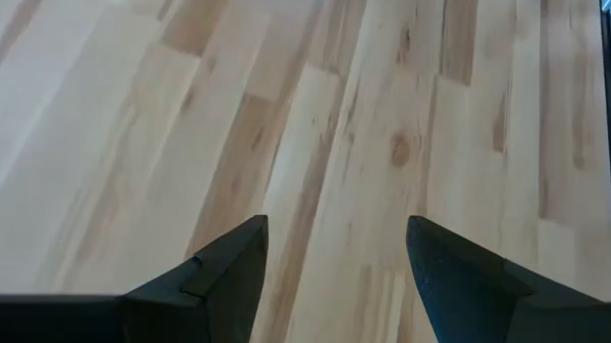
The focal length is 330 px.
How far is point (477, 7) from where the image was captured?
386mm

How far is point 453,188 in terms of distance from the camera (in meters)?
0.303

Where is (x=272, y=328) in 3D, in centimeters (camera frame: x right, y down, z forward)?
(-2.4, 11.5, 24.1)

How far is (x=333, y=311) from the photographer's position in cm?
25.2

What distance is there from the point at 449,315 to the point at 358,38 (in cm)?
30.4

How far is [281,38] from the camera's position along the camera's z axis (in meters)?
0.308

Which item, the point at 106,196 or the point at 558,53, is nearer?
the point at 106,196

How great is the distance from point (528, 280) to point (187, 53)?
0.949 ft

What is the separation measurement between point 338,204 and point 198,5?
0.713ft

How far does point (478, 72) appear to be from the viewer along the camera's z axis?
14.04 inches

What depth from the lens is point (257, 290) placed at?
0.306 ft

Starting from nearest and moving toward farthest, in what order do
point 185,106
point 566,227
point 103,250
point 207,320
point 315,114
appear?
point 207,320
point 103,250
point 185,106
point 315,114
point 566,227

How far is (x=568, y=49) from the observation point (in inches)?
15.71

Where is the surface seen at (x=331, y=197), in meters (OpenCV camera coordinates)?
(0.022, 0.021, 0.276)

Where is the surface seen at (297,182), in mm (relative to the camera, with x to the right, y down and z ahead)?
(-6, 9, 274)

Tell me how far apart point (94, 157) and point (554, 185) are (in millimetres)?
418

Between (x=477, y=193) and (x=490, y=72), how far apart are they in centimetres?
14.7

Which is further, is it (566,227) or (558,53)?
(558,53)

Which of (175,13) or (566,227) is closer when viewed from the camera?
(175,13)

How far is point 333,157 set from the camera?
0.286 m

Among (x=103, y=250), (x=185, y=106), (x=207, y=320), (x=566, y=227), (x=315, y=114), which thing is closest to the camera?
(x=207, y=320)

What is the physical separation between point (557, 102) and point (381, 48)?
0.217 meters

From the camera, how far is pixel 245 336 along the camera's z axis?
8.4 centimetres
